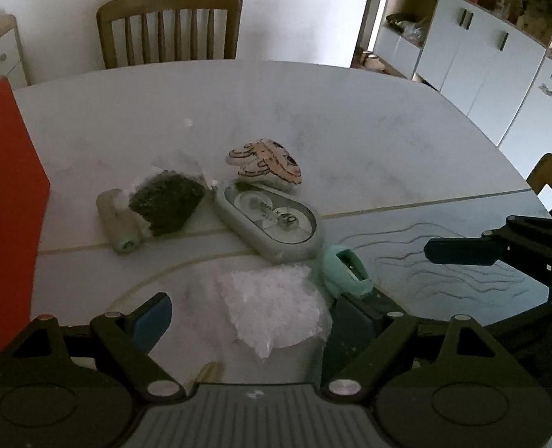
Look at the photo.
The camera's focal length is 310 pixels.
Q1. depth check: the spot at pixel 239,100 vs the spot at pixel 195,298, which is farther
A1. The farther one is the spot at pixel 239,100.

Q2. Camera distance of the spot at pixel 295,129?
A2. The camera is 30.0 centimetres from the spot at pixel 295,129.

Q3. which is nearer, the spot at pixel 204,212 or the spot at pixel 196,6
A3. The spot at pixel 204,212 sits closer.

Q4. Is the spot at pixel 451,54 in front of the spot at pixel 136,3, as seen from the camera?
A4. nope

